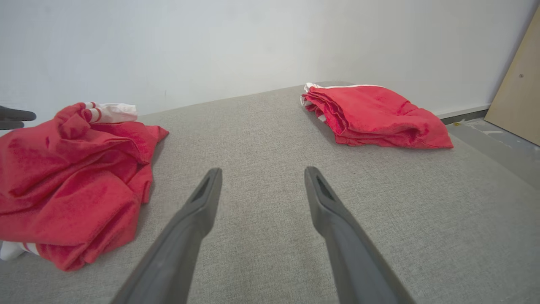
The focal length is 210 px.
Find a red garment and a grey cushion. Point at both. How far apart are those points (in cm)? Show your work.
Red garment: pixel (76, 170), depth ≈ 19.5 cm
Grey cushion: pixel (443, 208), depth ≈ 19.2 cm
Offset in the image plane ≈ 35.7 cm
Depth offset = 19.5 − 19.2 = 0.3 cm
Total distance = √(offset in the image plane² + depth offset²) = √(35.7² + 0.3²) = 35.7 cm
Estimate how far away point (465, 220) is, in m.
0.182
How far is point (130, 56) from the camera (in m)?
0.521
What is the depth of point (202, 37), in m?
0.530
